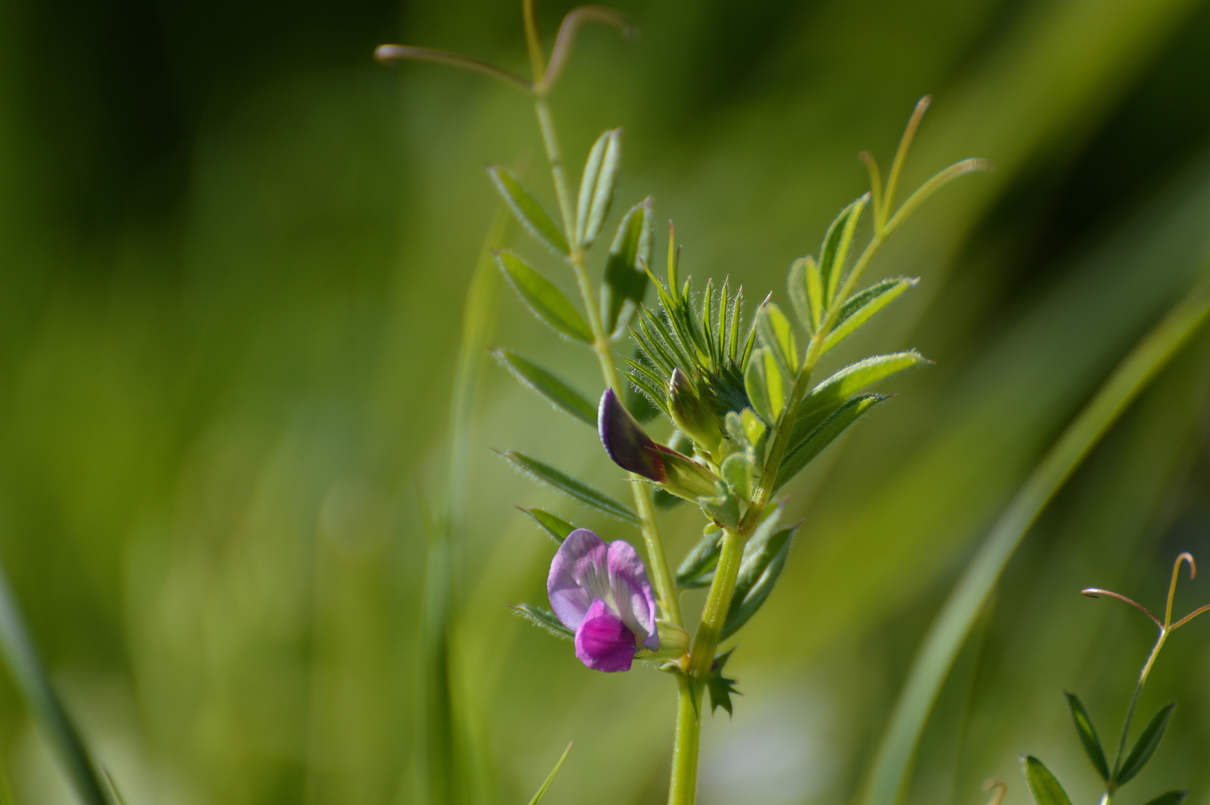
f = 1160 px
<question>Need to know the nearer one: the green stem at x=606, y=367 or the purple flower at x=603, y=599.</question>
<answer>The purple flower, by the look of it.</answer>
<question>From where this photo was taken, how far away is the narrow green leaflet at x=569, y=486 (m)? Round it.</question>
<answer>The depth is 0.14m.</answer>
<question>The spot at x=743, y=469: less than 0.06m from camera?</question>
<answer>Nope.</answer>
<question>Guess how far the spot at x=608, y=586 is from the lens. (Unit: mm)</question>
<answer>It's roughly 120mm from the lens.</answer>
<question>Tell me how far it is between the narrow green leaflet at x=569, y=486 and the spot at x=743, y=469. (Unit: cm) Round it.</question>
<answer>It's about 3cm.</answer>
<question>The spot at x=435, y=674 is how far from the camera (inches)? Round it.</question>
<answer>It's roughly 6in from the lens.</answer>
